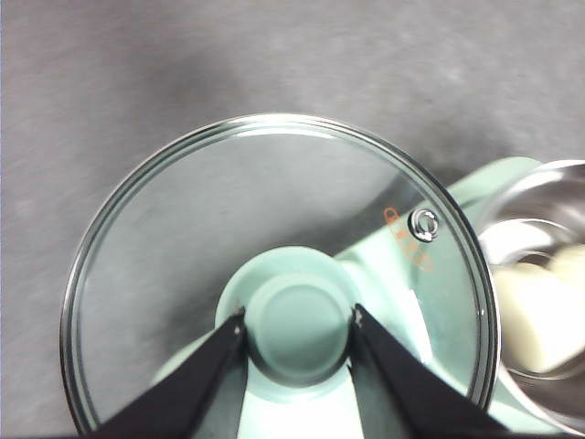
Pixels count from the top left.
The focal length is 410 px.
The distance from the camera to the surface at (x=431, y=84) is 410 mm.
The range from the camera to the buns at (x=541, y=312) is 246 mm.
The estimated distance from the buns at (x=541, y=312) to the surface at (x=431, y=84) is 249 mm.
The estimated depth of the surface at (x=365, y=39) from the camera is 414 mm.
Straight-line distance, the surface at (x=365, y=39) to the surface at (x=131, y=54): 225 mm.
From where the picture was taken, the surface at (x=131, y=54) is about 391 mm away.
